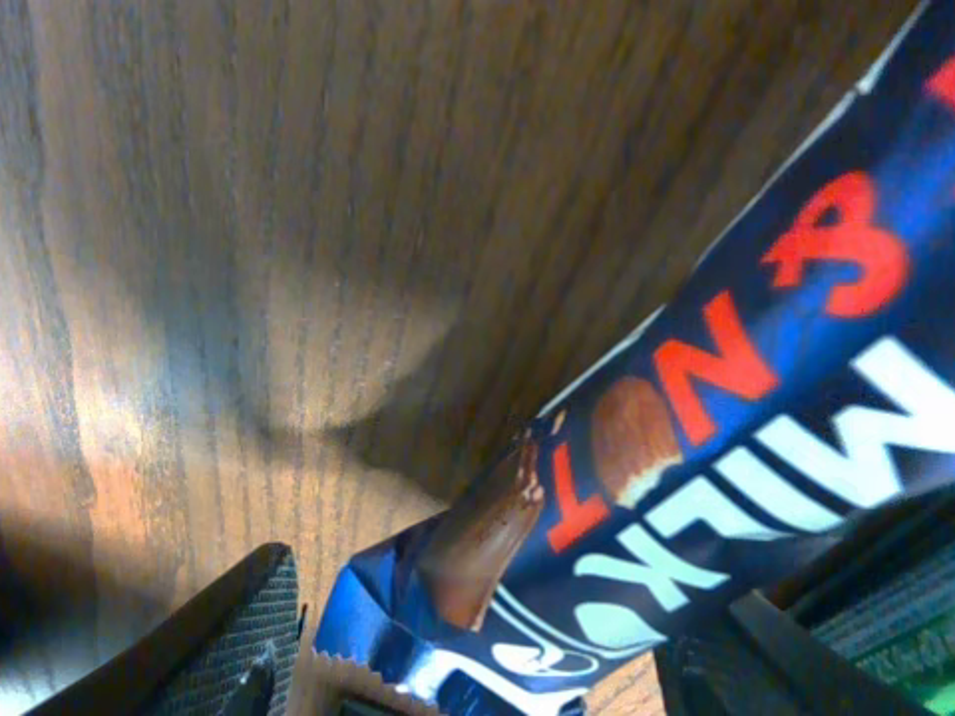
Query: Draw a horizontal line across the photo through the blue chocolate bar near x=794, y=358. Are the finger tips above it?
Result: No
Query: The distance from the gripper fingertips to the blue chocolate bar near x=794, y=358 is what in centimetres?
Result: About 6.5 cm
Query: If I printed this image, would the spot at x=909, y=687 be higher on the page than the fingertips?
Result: No
